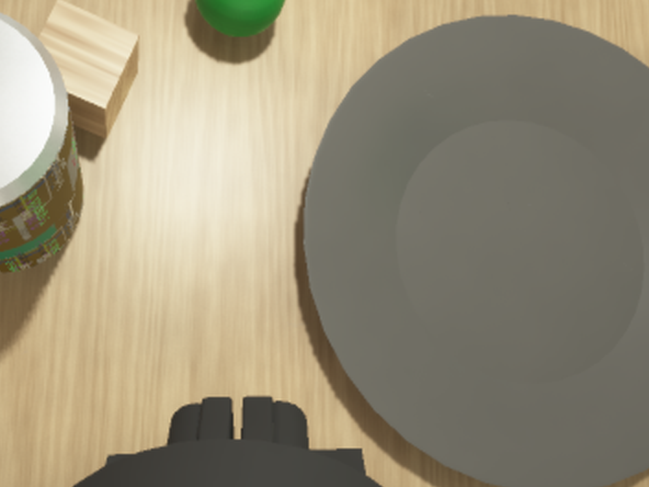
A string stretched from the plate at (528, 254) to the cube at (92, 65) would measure twenty-three centimetres.
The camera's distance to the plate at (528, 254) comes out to forty centimetres.
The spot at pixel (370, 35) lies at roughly forty centimetres from the camera.
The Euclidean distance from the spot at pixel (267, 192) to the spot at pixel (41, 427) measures fifteen centimetres.
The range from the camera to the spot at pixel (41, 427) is thirty-two centimetres.
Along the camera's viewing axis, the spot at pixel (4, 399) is thirty-two centimetres out.
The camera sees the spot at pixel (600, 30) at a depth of forty-four centimetres.
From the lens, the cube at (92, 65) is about thirty-two centimetres away.
